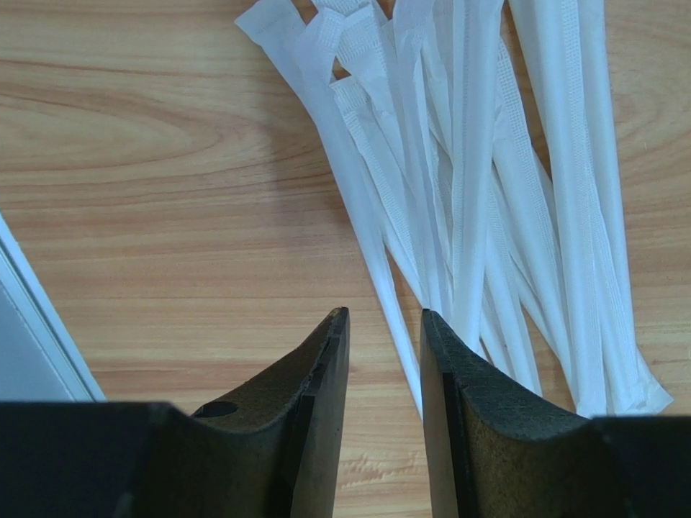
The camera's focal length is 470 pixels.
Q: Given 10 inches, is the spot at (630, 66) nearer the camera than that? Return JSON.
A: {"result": true}
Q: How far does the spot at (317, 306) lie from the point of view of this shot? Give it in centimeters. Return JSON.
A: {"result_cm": 19.4}
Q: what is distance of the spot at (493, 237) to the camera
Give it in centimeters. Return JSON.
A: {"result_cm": 15.9}
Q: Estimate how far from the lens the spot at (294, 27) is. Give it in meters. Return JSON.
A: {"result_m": 0.128}
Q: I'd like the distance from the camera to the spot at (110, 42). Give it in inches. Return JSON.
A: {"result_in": 5.4}
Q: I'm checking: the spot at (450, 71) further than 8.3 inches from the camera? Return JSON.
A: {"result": false}
